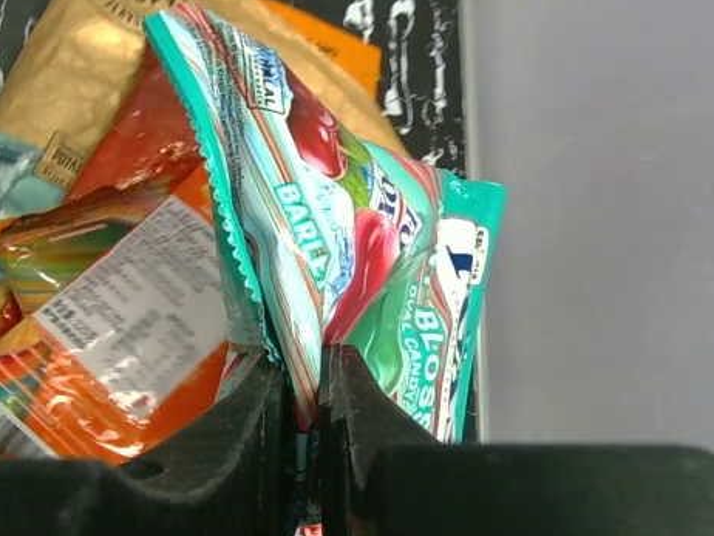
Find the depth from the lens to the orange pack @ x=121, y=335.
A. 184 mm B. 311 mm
A
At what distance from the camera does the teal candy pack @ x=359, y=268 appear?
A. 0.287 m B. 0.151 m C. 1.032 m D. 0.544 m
B
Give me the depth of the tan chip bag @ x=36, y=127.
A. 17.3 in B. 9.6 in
B
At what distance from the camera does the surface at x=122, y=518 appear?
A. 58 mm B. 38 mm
B
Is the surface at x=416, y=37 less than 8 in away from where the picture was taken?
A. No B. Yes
A
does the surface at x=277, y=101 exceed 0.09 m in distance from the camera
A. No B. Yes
B
